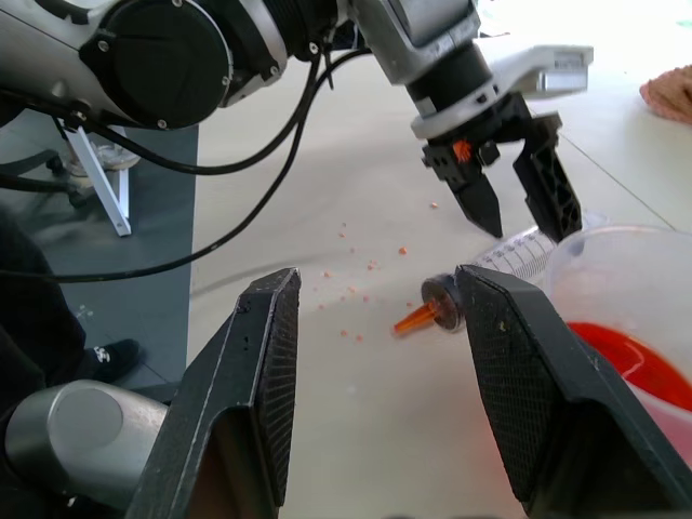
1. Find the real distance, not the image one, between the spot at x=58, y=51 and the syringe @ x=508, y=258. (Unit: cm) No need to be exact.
28 cm
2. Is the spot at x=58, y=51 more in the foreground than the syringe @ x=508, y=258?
yes
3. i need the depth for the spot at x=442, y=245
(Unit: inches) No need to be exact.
12 in
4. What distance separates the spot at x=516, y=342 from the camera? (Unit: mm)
70 mm
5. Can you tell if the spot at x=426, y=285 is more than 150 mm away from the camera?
yes
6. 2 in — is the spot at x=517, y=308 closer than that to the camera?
no
